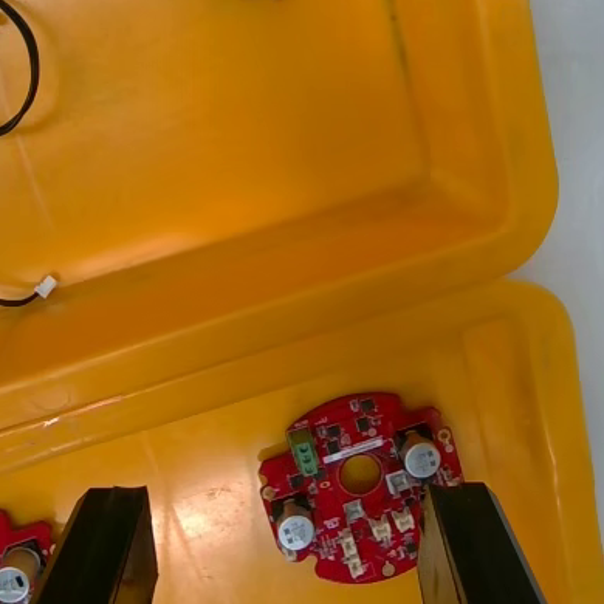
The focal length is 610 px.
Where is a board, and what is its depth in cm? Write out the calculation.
Pixel: (355, 487)
Opposite edges: (315, 557), (401, 400)
Span in pixels = sqrt((401 - 315)**2 + (557 - 400)**2) = 179 px
Actual span ~ 8.3 cm
Depth = focal length * actual span / span in pixels = 610 * 8.3 / 179 = 28.3 cm
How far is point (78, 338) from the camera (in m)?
0.205
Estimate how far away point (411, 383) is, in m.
0.279
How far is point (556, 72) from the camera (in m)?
0.250
